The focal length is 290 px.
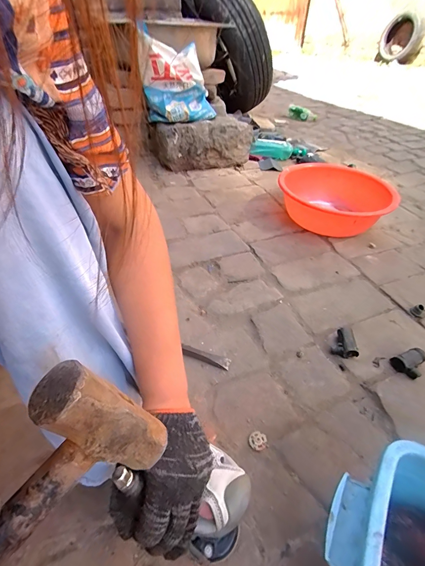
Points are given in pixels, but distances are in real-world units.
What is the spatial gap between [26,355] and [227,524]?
0.934ft

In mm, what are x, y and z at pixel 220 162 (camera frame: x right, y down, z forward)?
(36, -521, 1257)

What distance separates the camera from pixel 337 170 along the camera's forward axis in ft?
3.305

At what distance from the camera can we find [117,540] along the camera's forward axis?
377 millimetres

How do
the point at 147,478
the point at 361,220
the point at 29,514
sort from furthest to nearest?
1. the point at 361,220
2. the point at 147,478
3. the point at 29,514

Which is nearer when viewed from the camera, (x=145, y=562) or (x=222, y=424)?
(x=145, y=562)

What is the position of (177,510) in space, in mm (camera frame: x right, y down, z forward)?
(-32, 206, 269)

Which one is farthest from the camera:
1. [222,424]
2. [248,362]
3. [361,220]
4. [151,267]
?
[361,220]

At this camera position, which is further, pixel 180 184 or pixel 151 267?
pixel 180 184

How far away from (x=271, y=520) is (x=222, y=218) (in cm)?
80.1

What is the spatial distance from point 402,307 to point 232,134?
0.939 meters

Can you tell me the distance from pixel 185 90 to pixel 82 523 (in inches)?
51.52

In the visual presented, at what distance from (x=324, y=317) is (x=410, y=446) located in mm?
368

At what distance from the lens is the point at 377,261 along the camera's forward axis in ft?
2.672

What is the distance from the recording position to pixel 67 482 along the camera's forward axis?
184 millimetres

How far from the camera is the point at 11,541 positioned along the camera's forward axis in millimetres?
172

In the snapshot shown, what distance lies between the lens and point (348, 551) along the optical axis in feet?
0.917

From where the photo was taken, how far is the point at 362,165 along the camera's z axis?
148.3 centimetres

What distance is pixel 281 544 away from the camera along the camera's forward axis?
14.92 inches

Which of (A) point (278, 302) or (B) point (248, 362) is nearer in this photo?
(B) point (248, 362)

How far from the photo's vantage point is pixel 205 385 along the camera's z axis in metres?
0.538

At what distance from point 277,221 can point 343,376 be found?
1.883 feet

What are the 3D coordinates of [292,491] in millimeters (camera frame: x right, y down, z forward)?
(114, 296, 419)
